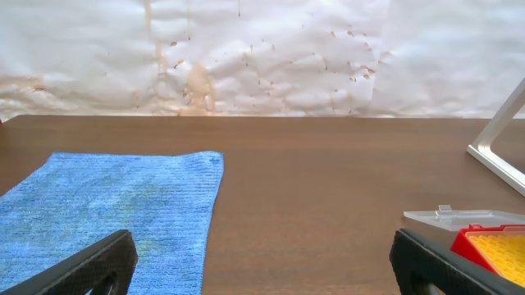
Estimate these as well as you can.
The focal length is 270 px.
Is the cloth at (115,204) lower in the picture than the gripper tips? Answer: No
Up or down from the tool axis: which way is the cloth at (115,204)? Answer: Down
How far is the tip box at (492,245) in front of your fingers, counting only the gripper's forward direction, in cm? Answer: About 12.6 centimeters
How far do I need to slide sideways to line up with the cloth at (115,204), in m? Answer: Left 0.203 meters
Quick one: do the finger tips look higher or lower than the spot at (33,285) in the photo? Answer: Higher
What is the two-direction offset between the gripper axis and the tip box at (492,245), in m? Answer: Right 0.215 meters, then down 0.119 meters
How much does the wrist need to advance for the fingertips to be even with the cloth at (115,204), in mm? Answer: About 200 millimeters
